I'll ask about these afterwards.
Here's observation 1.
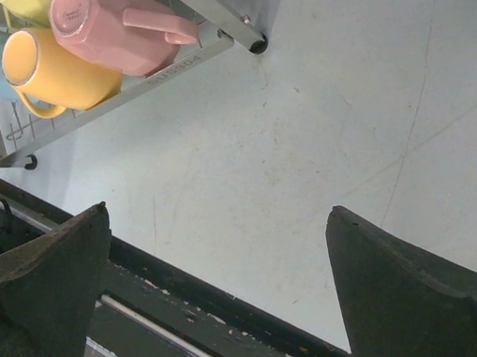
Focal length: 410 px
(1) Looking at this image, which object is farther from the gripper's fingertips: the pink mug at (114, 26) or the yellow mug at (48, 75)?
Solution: the yellow mug
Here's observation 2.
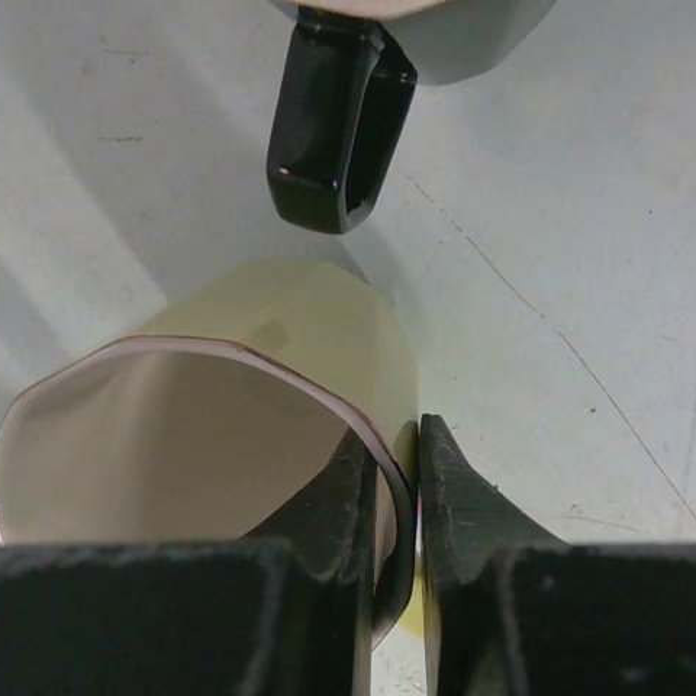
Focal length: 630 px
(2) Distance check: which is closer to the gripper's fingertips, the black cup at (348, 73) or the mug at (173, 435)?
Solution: the mug
